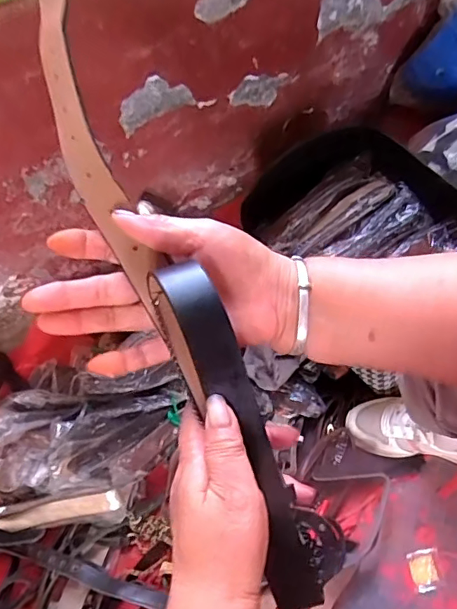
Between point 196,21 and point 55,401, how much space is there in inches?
25.36

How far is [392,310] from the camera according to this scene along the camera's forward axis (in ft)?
0.997

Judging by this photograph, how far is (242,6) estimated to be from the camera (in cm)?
86.0

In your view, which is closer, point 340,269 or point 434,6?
point 340,269

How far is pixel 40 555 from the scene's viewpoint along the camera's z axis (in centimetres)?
80.0

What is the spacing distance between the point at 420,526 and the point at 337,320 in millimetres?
562

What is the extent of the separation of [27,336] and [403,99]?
3.086 ft

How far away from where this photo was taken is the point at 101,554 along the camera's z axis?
31.46 inches

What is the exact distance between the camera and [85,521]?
31.97 inches

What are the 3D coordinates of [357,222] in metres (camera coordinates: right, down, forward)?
(0.249, -0.149, 0.906)

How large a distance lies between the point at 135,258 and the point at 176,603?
19.9cm

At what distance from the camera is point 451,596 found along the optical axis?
2.148ft

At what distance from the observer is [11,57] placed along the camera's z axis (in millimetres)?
787

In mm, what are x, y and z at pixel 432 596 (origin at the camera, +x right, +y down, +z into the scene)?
(298, 426, 661)

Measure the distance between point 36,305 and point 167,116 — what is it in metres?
0.718

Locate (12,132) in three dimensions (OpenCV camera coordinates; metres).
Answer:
(-0.321, -0.263, 0.867)

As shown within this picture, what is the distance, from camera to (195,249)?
31.6cm

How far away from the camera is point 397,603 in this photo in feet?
2.176

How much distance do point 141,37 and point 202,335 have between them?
706 millimetres
